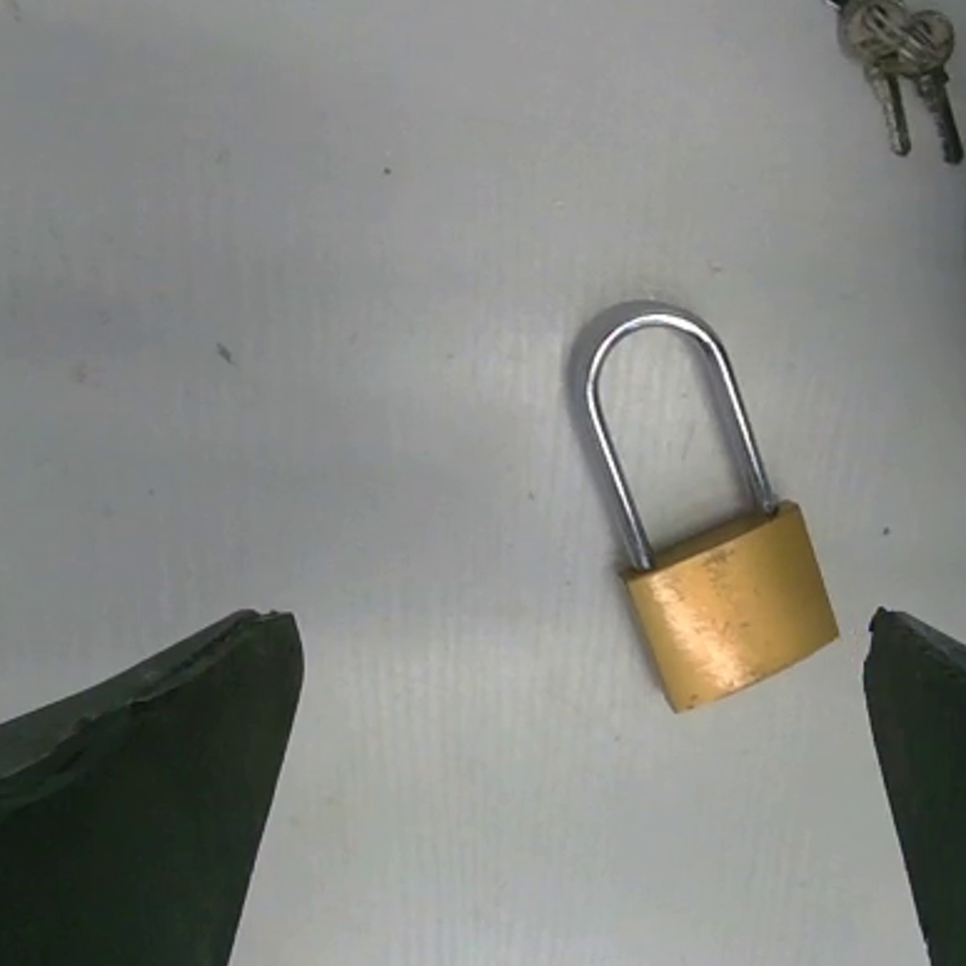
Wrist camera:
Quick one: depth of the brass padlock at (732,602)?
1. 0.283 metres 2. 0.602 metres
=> 1
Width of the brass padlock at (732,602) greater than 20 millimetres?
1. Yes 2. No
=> 1
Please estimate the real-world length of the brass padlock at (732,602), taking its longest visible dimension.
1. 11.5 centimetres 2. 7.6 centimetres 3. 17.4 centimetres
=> 1
